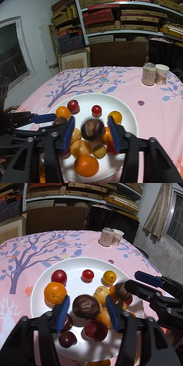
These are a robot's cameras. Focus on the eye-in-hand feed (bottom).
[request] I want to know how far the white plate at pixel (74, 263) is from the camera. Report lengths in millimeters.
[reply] Around 242 millimeters
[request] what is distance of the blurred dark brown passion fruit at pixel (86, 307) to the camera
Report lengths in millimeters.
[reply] Around 119 millimeters
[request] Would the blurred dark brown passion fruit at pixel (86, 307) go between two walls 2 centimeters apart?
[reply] No
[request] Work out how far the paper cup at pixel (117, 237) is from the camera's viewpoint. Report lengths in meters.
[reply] Around 0.409 meters
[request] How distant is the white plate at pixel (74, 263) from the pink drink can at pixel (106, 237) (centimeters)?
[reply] Around 24.4 centimeters
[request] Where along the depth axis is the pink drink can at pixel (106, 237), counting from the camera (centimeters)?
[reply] Around 38.4 centimeters
